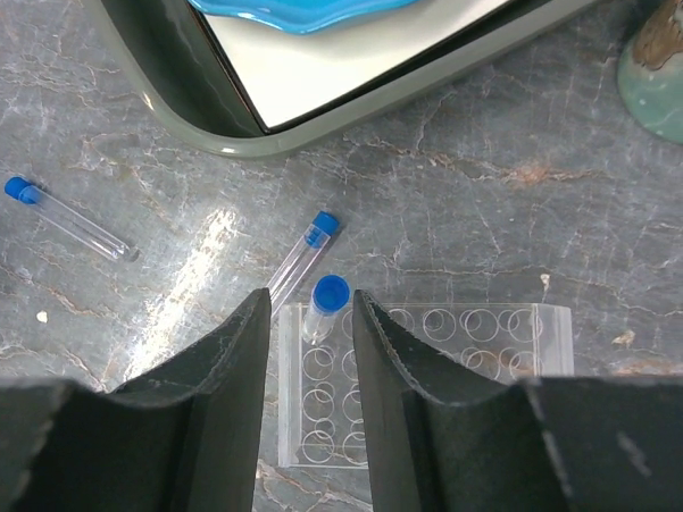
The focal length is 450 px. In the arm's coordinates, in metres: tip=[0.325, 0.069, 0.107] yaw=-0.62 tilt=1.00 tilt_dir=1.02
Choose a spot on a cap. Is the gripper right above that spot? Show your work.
Cap: pixel (331, 295)
Spot straight below the gripper: (316, 302)
Gap right in the picture ~ 0.005 m
Gap up in the picture ~ 0.003 m
Picture right, in the arm's axes = (cos(yaw), sin(yaw)) = (cos(-0.62), sin(-0.62)) = (0.814, -0.581)
Picture up, in the arm's axes = (-sin(yaw), cos(yaw)) = (0.581, 0.814)
Move = gap right * picture right + gap up * picture up = 0.005 * (0.814, -0.581) + 0.003 * (0.581, 0.814) = (0.006, 0.000) m
Goal = tip + move = (0.325, 0.069) + (0.006, 0.000) = (0.331, 0.069) m
Distance to move = sqrt(0.006**2 + 0.000**2) = 0.006 m
Lined up (within 0.02 m)? 0.006 < 0.02, so yes
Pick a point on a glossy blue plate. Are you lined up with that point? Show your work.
Glossy blue plate: pixel (298, 0)
Spot straight below the gripper: (316, 302)
Gap right in the picture ~ -0.010 m
Gap up in the picture ~ 0.144 m
Picture right, in the arm's axes = (cos(yaw), sin(yaw)) = (cos(-0.62), sin(-0.62)) = (0.814, -0.581)
Picture up, in the arm's axes = (-sin(yaw), cos(yaw)) = (0.581, 0.814)
Move = gap right * picture right + gap up * picture up = -0.010 * (0.814, -0.581) + 0.144 * (0.581, 0.814) = (0.076, 0.123) m
Goal = tip + move = (0.325, 0.069) + (0.076, 0.123) = (0.401, 0.192) m
Distance to move = sqrt(0.076**2 + 0.123**2) = 0.145 m
Lined up (within 0.02 m)? 0.145 >= 0.02, so no
